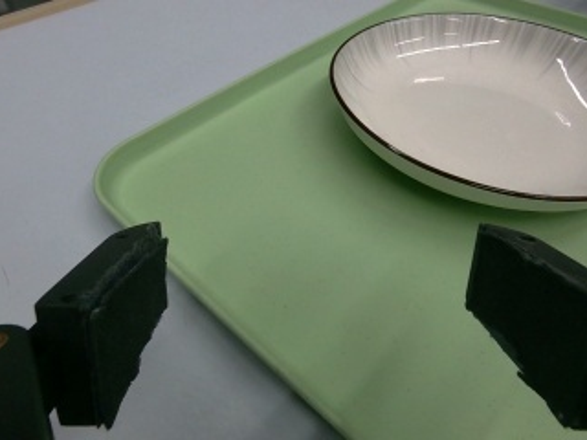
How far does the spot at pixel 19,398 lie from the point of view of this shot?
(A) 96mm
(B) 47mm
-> (B)
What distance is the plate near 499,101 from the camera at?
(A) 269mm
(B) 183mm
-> (A)
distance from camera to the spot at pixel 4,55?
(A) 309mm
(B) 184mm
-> (A)
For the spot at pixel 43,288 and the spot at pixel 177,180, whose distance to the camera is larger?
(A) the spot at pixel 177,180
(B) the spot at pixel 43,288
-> (A)
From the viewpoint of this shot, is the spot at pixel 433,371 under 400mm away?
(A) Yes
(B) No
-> (A)
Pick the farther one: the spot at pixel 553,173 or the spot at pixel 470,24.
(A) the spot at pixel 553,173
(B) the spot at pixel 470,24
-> (B)
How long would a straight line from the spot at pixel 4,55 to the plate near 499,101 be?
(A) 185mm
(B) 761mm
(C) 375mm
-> (C)
